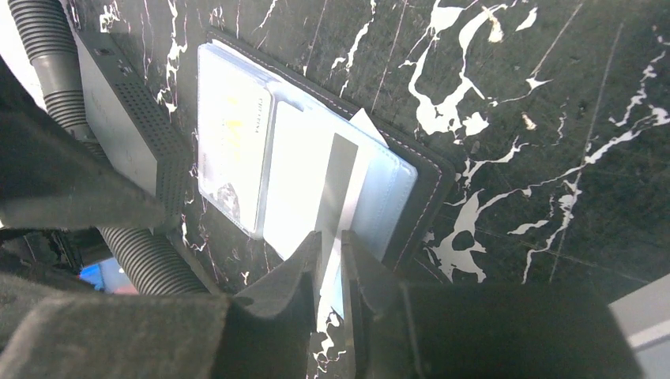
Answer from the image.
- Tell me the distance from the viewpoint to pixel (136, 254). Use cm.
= 30.7
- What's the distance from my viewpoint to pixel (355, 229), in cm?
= 14.4
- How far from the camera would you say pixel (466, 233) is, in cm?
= 12.1
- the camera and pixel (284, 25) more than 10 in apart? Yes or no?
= no
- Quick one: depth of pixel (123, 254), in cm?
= 31.3
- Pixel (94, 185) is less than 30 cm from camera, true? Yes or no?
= yes
